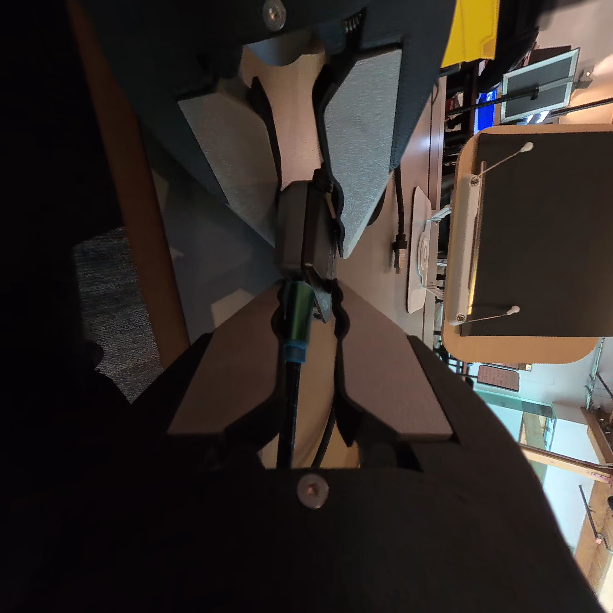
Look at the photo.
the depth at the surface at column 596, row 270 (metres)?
The estimated depth of the surface at column 596, row 270 from the camera is 0.393 metres.
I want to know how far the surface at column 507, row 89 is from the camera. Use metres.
The z-distance from the camera to the surface at column 507, row 89 is 1.497 metres.
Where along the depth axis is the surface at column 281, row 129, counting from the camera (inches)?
The range from the camera to the surface at column 281, row 129 is 6.6 inches.
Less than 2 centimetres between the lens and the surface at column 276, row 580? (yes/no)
No
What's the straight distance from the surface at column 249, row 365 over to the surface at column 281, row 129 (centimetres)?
A string stretched from the surface at column 249, row 365 to the surface at column 281, row 129 would measure 15.5 centimetres.
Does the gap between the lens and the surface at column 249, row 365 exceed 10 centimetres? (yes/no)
No
